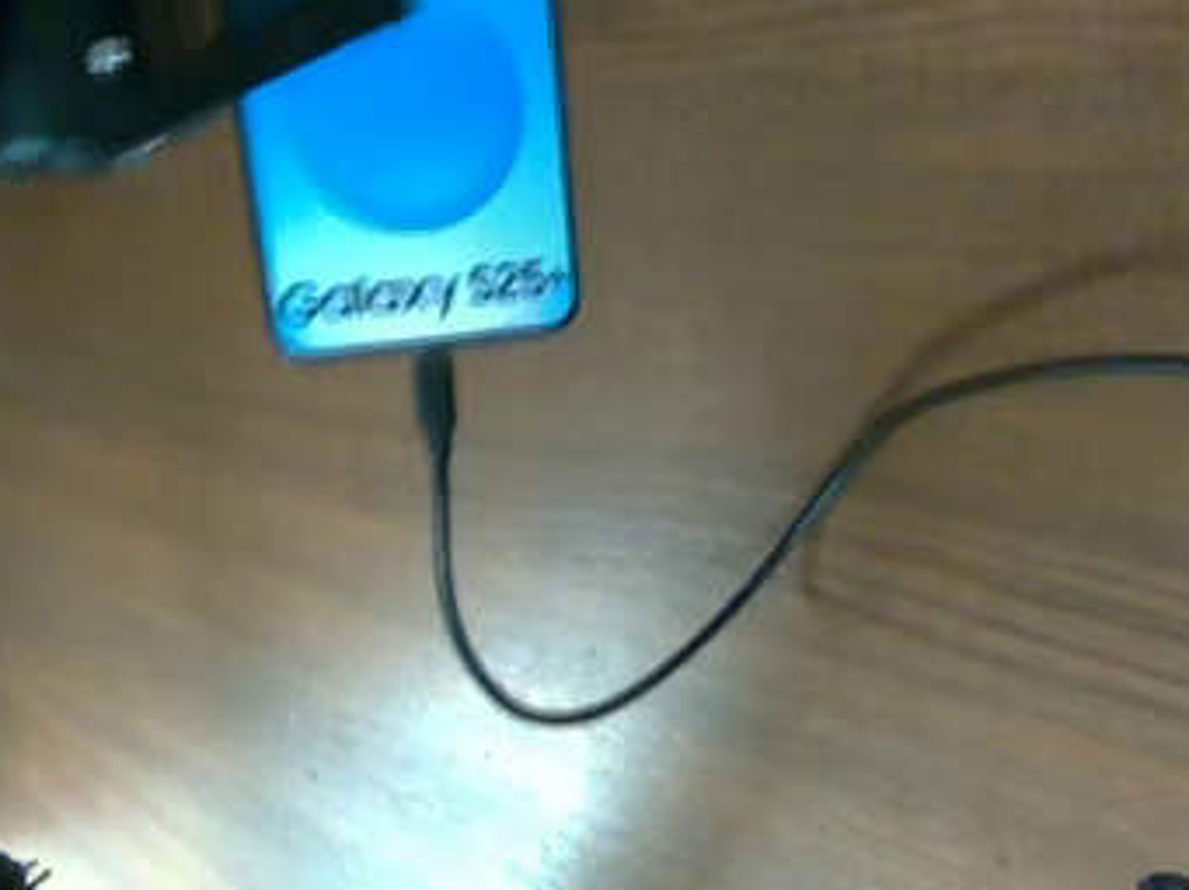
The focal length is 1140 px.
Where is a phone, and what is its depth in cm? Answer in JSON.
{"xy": [406, 130], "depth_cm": 26.1}
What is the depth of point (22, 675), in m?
0.794
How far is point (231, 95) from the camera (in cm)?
23.9
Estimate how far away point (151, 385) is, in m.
0.616
